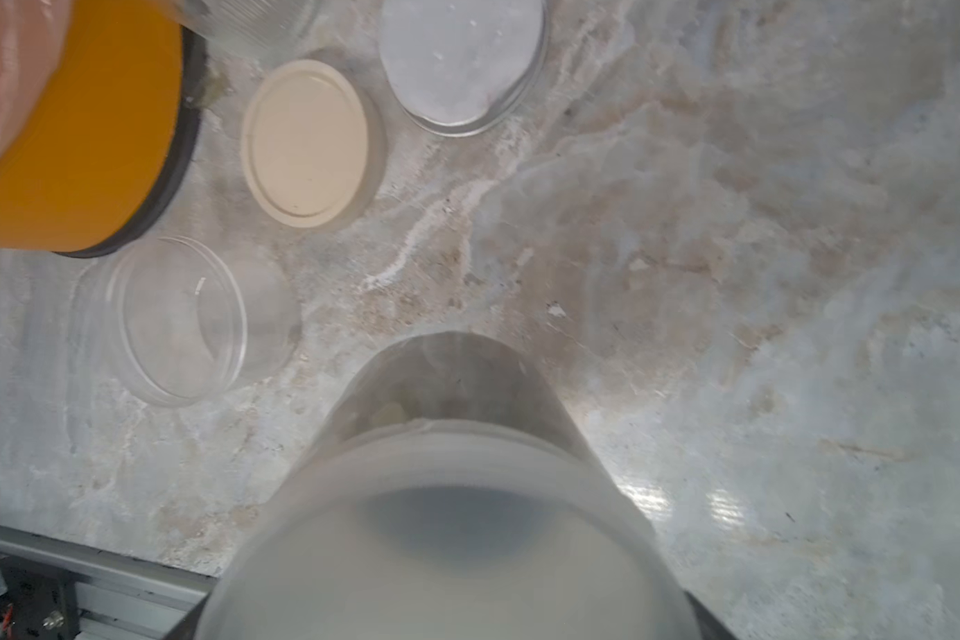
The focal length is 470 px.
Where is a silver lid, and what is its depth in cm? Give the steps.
Position in the image: (464, 2)
Opposite edges: (380, 35), (545, 35)
Apparent span = 545 − 380 = 165 px
True span ≈ 8.3 cm
Distance = focal length × true span ÷ apparent span = 470 × 8.3 ÷ 165 = 23.6 cm
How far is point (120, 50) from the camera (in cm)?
23.5
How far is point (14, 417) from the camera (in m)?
0.380
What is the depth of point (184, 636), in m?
0.077
